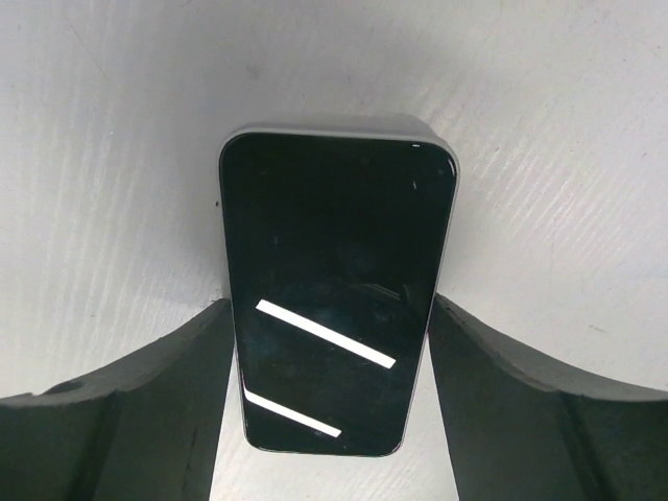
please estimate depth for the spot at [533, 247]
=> Roughly 151 millimetres
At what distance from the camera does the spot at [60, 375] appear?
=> Roughly 163 millimetres
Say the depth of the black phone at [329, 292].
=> Roughly 136 millimetres
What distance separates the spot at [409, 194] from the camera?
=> Roughly 121 millimetres
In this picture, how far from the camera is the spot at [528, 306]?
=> Roughly 166 millimetres
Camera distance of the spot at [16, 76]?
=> Roughly 108 millimetres
